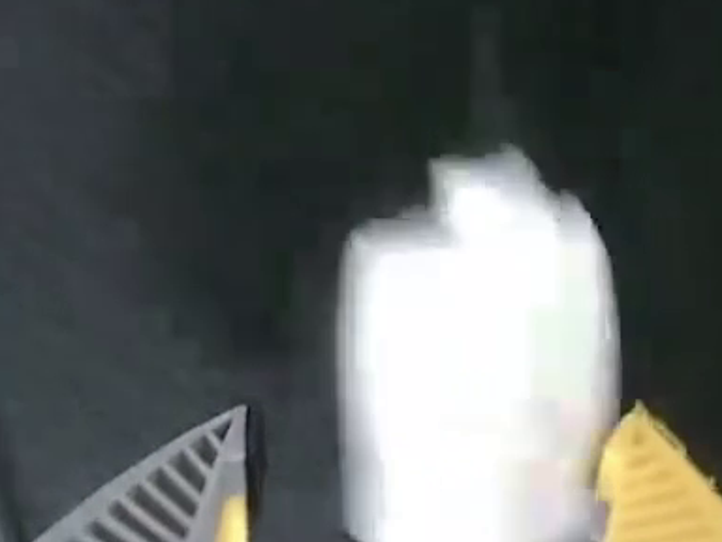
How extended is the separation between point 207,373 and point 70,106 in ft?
0.144

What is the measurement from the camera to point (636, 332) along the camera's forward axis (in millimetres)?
129

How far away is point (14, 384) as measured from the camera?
129mm

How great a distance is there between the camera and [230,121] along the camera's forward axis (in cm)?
11.8

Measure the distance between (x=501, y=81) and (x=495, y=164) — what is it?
0.011 metres

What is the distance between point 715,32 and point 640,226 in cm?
2.7

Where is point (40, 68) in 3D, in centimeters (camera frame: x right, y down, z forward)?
(-4.4, -2.8, 11.5)

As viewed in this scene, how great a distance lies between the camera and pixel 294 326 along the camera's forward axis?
12.7 centimetres

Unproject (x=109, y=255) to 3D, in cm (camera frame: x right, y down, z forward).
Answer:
(-3.7, -0.2, 12.3)

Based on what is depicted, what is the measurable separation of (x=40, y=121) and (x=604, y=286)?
8.3 cm

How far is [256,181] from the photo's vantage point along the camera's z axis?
12.0 cm

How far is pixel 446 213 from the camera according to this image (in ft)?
0.401

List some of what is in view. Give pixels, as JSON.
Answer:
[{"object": "white block", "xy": [480, 366]}]

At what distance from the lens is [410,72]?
0.381 ft

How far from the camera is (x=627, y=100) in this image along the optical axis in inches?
4.66

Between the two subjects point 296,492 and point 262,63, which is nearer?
point 262,63
